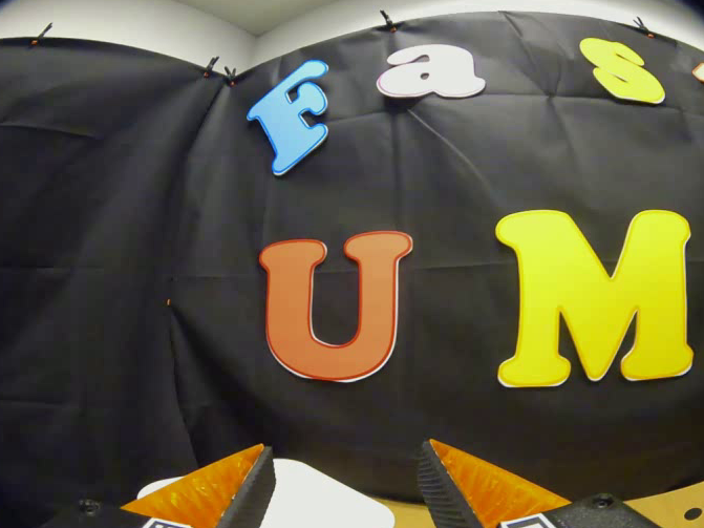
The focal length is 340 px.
**Question:** Compute the depth of the spot at pixel (481, 405) in camera coordinates.
**Answer:** The spot at pixel (481, 405) sits 44.8 cm from the camera.

**Question:** How much distance lies between the spot at pixel (561, 433) and the spot at pixel (205, 106), point to point?
**Answer:** The spot at pixel (561, 433) and the spot at pixel (205, 106) sit about 120.8 cm from each other.

**Question:** Looking at this photo, what's the depth of the spot at pixel (419, 228)?
**Answer:** From the viewpoint of this photo, the spot at pixel (419, 228) is 55.3 cm away.

**Question:** Is it the spot at pixel (561, 433) or the spot at pixel (99, 394) that's farther from the camera?
**Answer:** Of the spot at pixel (561, 433) and the spot at pixel (99, 394), the camera is farther from the spot at pixel (99, 394).

**Question:** Hey, which is nearer the camera, the spot at pixel (205, 106) or the spot at pixel (602, 234)?
**Answer:** Comparing how far the spot at pixel (205, 106) and the spot at pixel (602, 234) are from the camera, the nearer is the spot at pixel (602, 234).

**Question:** From this vantage point, how far off is the spot at pixel (402, 244)?
**Answer:** The photo places the spot at pixel (402, 244) at a depth of 55.8 cm.

**Question:** How far from the spot at pixel (602, 234) is the spot at pixel (419, 228)?
**Answer:** The spot at pixel (602, 234) lies at a distance from the spot at pixel (419, 228) of about 30.7 cm.

